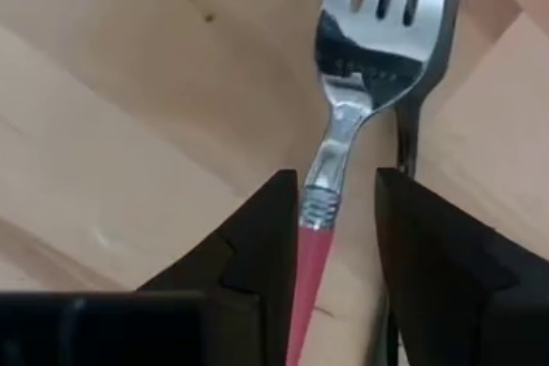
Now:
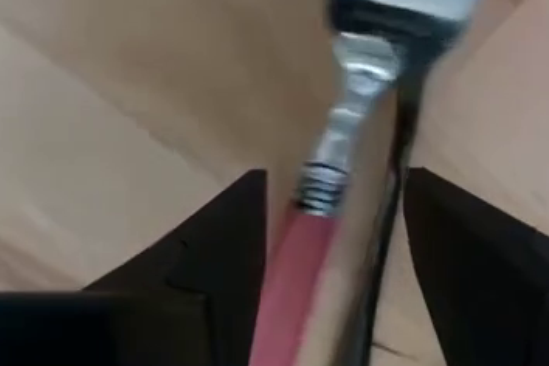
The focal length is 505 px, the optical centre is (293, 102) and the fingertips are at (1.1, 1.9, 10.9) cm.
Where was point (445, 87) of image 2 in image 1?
[439, 112]
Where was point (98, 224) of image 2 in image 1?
[147, 238]
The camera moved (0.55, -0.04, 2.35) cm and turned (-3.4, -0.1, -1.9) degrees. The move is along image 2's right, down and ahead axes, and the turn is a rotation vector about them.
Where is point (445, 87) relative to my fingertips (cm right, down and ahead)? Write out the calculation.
In image 1: (439, 112)
Lens distortion: small
Without the rotation = (439, 112) rotated by (3.4, 0.1, 1.9) degrees = (440, 87)
Disparity in x = 440 - 445 = -5 px, too small to triangulate
Estimated depth ≈ 11.9 cm
Right of the camera = (x - centre x) · depth / focal length = (445 - 293) · 11.9 / 505 = 3.6 cm
Down from the camera = (y - centre y) · depth / focal length = (87 - 102) · 11.9 / 505 = -0.4 cm
Offset = (right, down, depth) - fingertips = (3.6, -0.4, 11.9) - (1.1, 1.9, 10.9) = (2.5, -2.3, 1.0) cm
Would the fingertips close on that exact spot? no
